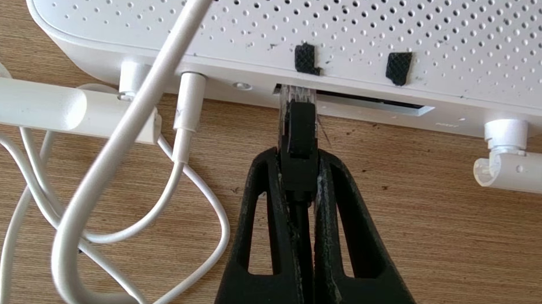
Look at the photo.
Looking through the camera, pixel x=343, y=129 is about 156mm away.
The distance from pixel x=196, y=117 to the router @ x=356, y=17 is 62mm.
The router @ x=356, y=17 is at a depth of 127mm.
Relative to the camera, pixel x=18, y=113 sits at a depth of 120mm.
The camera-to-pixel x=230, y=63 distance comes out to 123mm.
